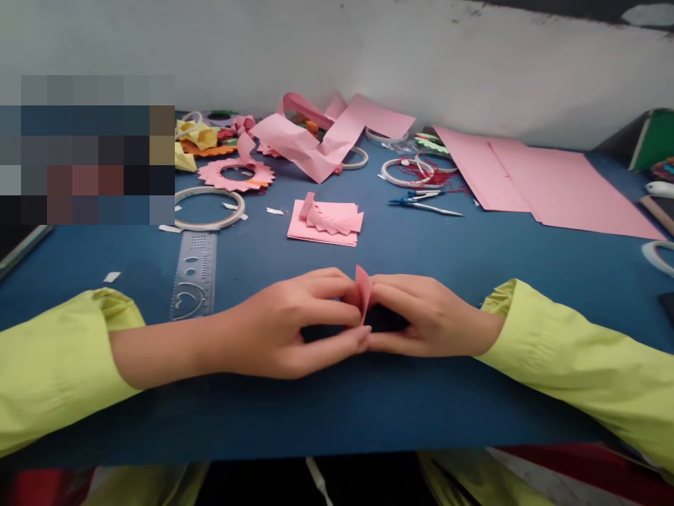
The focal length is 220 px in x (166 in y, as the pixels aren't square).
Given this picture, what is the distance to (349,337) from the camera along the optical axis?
0.475 ft

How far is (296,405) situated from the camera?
0.164 meters

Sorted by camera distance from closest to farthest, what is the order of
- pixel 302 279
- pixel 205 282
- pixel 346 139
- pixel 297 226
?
pixel 302 279 → pixel 205 282 → pixel 297 226 → pixel 346 139

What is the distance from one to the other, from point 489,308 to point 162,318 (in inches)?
12.28

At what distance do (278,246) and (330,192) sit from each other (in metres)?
0.141

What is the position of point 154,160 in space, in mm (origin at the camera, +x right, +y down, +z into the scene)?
(-246, -164, 276)

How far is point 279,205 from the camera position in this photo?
0.282 meters

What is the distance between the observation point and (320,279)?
16.4 cm

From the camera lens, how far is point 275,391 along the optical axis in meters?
0.162

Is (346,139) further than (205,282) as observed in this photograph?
Yes

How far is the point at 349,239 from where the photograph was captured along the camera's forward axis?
0.266 metres

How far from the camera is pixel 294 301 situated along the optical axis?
13.5 centimetres

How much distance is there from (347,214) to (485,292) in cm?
19.3

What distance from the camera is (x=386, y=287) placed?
0.171 metres

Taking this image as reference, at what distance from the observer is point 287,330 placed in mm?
130

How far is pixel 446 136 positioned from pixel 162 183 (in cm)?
52.9

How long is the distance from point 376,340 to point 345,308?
0.047m

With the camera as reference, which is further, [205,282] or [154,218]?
[154,218]

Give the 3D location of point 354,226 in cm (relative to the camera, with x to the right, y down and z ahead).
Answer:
(2.0, -4.3, 27.4)

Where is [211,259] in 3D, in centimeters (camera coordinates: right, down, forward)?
(-13.2, 0.8, 21.9)

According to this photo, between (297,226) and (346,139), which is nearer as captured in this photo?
(297,226)

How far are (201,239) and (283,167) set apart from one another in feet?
0.649

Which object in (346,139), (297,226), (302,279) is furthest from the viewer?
(346,139)
